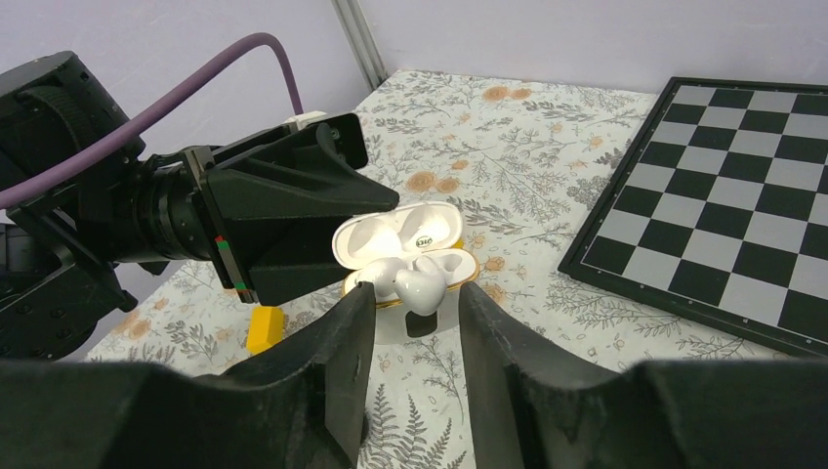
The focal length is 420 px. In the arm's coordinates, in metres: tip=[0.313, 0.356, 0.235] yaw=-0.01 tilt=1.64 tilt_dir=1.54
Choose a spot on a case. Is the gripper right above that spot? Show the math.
Case: at (412, 232)
Going straight down, the gripper lands at: (415, 291)
Offset right in the image: about -0.002 m
Offset up in the image: about 0.031 m
Image right, in the arm's axes = (cos(yaw), sin(yaw)) = (cos(-0.01), sin(-0.01)) = (1.000, -0.010)
Image up, in the arm's axes = (-sin(yaw), cos(yaw)) = (0.010, 1.000)
Move = offset right * image right + offset up * image up = -0.002 * (1.000, -0.010) + 0.031 * (0.010, 1.000) = (-0.002, 0.031) m
Goal = tip + move = (0.313, 0.356) + (-0.002, 0.031) = (0.311, 0.387) m
Length of the move = sqrt((-0.002)^2 + 0.031^2) = 0.031 m
Lined up (within 0.02 m)? 0.031 >= 0.02, so no
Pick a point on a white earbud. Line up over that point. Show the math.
White earbud: at (421, 285)
Going straight down, the gripper lands at: (415, 291)
Offset right in the image: about 0.003 m
Offset up in the image: about -0.001 m
Image right, in the arm's axes = (cos(yaw), sin(yaw)) = (cos(-0.01), sin(-0.01)) = (1.000, -0.010)
Image up, in the arm's axes = (-sin(yaw), cos(yaw)) = (0.010, 1.000)
Move = offset right * image right + offset up * image up = 0.003 * (1.000, -0.010) + (-0.001) * (0.010, 1.000) = (0.003, -0.001) m
Goal = tip + move = (0.313, 0.356) + (0.003, -0.001) = (0.316, 0.355) m
Length of the move = sqrt(0.003^2 + (-0.001)^2) = 0.003 m
Already lined up (within 0.02 m)? 0.003 < 0.02, so yes
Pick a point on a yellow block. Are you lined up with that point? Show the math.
Yellow block: at (266, 331)
Going straight down, the gripper lands at: (415, 291)
Offset right in the image: about -0.228 m
Offset up in the image: about 0.140 m (measured in the arm's xy plane; from this camera angle, the point appears below the landing spot)
Image right, in the arm's axes = (cos(yaw), sin(yaw)) = (cos(-0.01), sin(-0.01)) = (1.000, -0.010)
Image up, in the arm's axes = (-sin(yaw), cos(yaw)) = (0.010, 1.000)
Move = offset right * image right + offset up * image up = -0.228 * (1.000, -0.010) + 0.140 * (0.010, 1.000) = (-0.227, 0.142) m
Goal = tip + move = (0.313, 0.356) + (-0.227, 0.142) = (0.086, 0.498) m
Length of the move = sqrt((-0.227)^2 + 0.142^2) = 0.268 m
Lined up (within 0.02 m)? 0.268 >= 0.02, so no
